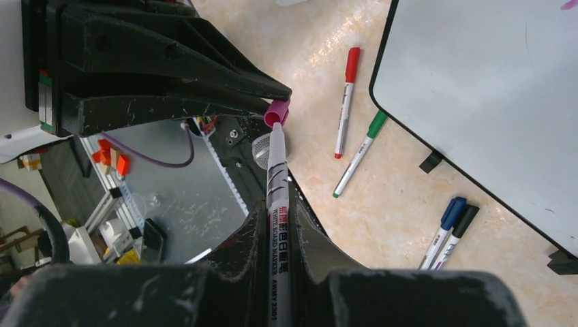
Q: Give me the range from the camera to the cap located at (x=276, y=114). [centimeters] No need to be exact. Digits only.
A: 18
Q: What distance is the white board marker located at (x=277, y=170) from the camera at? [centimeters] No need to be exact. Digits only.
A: 14
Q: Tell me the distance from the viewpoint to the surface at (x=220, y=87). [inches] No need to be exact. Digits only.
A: 7
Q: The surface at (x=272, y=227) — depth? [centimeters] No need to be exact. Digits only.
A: 10
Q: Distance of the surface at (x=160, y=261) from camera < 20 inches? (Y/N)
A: N
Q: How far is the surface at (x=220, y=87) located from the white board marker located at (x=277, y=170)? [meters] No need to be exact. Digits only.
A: 0.08
